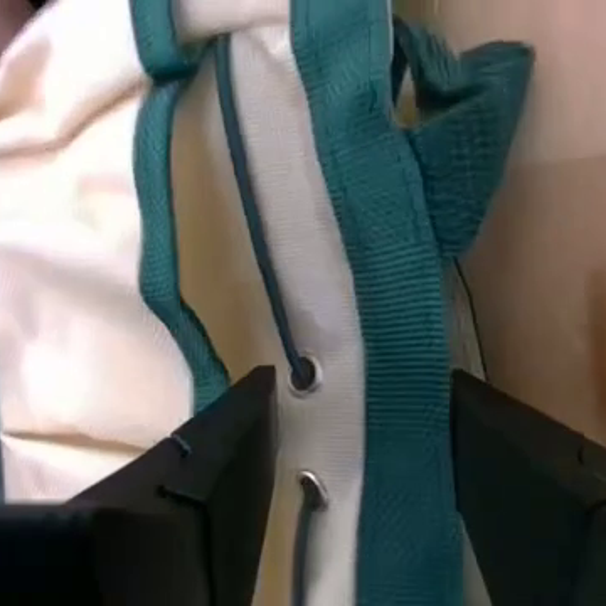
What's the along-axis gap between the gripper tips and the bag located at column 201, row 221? about 1.4 cm
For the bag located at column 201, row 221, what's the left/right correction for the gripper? 3.3 cm left
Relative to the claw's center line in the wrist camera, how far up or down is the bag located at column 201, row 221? 3.1 cm up
